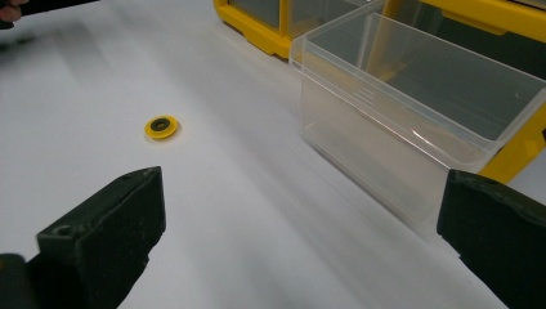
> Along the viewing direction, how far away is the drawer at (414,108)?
12.5 cm
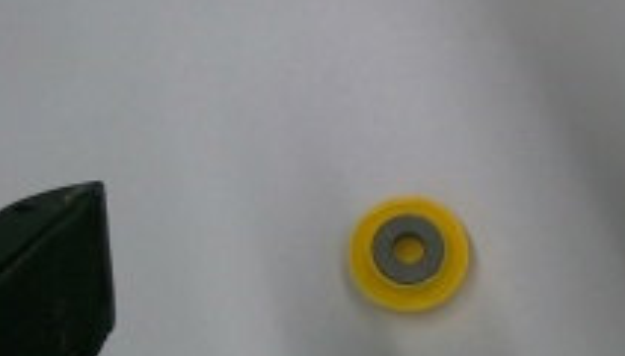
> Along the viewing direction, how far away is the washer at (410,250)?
16.1 cm
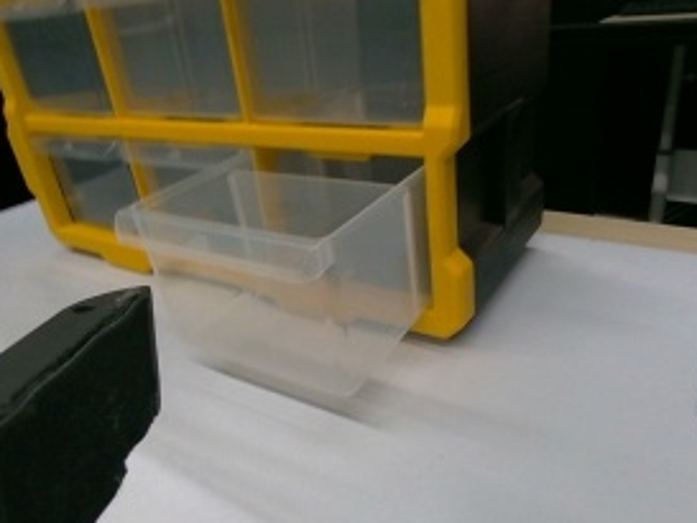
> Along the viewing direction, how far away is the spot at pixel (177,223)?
24.3 cm
